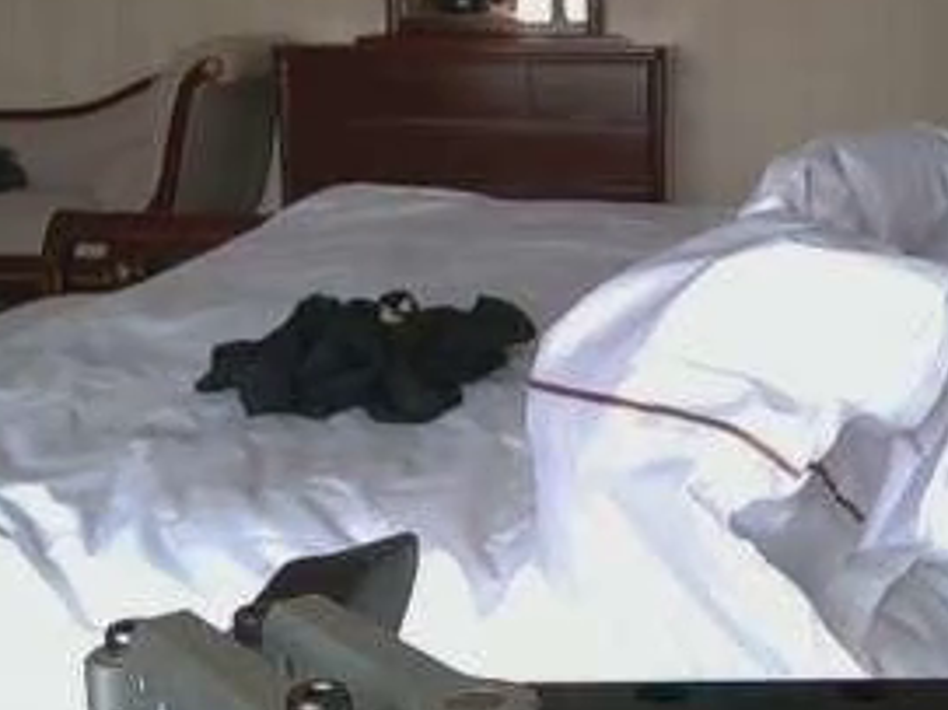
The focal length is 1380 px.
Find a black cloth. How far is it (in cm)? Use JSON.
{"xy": [393, 358], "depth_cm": 122.1}
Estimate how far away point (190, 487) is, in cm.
100.5
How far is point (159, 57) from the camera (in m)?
4.53
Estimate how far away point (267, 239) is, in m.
2.09
